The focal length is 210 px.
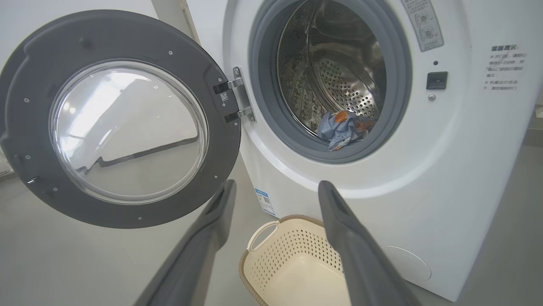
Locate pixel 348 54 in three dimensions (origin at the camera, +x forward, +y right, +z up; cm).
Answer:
(66.1, 25.5, 36.8)

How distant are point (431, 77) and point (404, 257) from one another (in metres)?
0.364

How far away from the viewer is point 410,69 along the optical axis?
0.279 m

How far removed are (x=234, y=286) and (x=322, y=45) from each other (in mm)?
817

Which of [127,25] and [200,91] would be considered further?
[200,91]

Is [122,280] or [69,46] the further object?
[122,280]

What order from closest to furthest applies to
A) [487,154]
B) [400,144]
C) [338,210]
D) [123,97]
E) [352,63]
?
1. [338,210]
2. [487,154]
3. [400,144]
4. [123,97]
5. [352,63]

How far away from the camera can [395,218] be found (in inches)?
15.75

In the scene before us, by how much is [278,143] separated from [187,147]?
8.92 inches

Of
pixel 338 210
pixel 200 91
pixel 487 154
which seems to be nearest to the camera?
pixel 338 210

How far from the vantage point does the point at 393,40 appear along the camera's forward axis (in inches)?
10.71

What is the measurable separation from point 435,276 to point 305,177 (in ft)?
1.124

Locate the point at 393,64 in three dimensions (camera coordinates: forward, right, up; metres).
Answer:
(0.285, 0.174, 0.145)

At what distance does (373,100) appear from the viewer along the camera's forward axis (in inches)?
26.30

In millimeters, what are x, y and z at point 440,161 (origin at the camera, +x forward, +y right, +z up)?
(293, 249, 11)

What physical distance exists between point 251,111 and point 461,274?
567mm

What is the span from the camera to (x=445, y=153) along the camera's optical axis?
0.284 metres

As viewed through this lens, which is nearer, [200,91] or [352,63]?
[200,91]

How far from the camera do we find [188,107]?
1.515ft

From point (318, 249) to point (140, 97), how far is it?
0.568 meters

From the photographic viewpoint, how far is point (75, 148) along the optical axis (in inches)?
15.49

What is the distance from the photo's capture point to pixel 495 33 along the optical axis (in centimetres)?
19.4

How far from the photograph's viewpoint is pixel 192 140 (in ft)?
1.616
